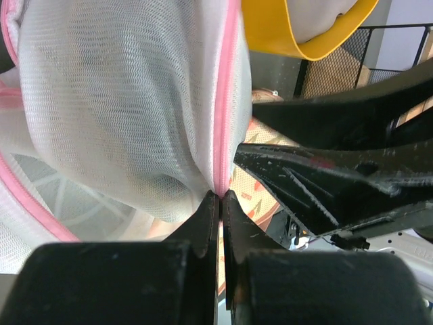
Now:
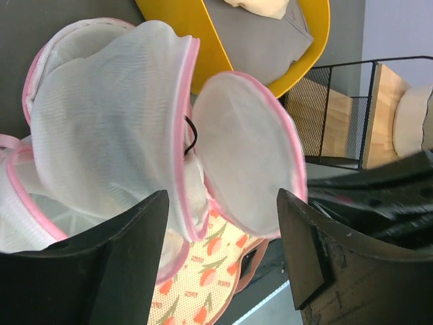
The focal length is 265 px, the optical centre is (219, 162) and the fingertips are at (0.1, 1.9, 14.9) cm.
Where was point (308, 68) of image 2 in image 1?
[358, 24]
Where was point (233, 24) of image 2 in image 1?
out of view
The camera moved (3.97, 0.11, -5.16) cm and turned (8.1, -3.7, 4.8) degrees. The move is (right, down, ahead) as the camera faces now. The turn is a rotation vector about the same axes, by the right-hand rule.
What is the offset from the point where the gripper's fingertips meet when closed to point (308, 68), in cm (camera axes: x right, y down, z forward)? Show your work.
Same point in image 1: (358, 24)
Lens distortion: small
Corrected for the turn = (358, 24) rotated by (-8.1, 3.7, -4.8) degrees = (360, 54)
Parallax in x = 360 - 308 = 52 px
Pixels from centre = 360 - 219 = 141 px
Depth = (focal length × move right - pixels from centre × move ahead) / parallax = (265 × 3.97 - 141 × (-5.16)) / 52 = (1052.05 - (-727.56)) / 52 = 1779.61 / 52 = 34.2 cm
Right of the camera ≈ 11.5 cm
Down from the camera ≈ -12.3 cm
Offset = (right, down, depth) - fingertips = (11.5, -12.3, 34.2) - (0.1, 1.9, 14.9) = (11.4, -14.2, 19.3) cm
If I closed now, would that point be between the fingertips? no
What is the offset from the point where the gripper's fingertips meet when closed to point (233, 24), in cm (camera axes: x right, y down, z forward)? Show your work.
Same point in image 1: out of view, so can't triangulate
Estimated depth ≈ 28.5 cm
Right of the camera ≈ 1.4 cm
Down from the camera ≈ -15.1 cm
Offset = (right, down, depth) - fingertips = (1.4, -15.1, 28.5) - (0.1, 1.9, 14.9) = (1.3, -17.0, 13.6) cm
If I closed now, would that point be between the fingertips? no
